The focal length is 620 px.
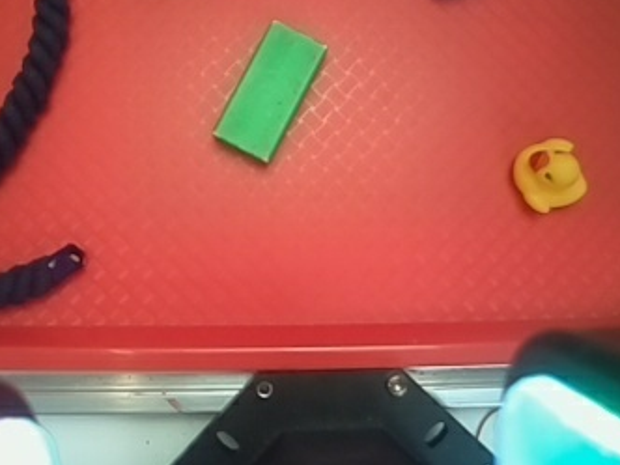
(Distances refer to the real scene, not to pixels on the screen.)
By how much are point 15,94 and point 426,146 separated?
18.8 cm

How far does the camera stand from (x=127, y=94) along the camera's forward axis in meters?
0.28

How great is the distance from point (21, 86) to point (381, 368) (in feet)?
0.66

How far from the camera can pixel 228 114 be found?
0.27 m

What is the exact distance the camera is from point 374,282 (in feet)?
0.94

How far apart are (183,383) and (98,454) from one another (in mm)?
52

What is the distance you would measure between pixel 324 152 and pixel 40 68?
0.441ft

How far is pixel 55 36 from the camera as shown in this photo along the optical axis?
0.881 ft

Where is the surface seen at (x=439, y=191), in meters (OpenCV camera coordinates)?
(0.061, -0.019, 0.290)

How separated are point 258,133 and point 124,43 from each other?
0.263 ft

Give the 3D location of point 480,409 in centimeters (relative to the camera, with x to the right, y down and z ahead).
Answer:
(7.9, 8.2, 28.7)

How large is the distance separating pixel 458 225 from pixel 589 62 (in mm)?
104

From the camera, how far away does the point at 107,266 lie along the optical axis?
0.28 metres

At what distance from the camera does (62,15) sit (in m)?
0.27

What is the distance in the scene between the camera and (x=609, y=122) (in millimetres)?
297

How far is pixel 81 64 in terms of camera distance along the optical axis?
0.28 m

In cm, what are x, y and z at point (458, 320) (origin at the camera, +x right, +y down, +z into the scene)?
(6.9, 4.1, 28.9)

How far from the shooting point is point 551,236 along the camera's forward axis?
0.961ft
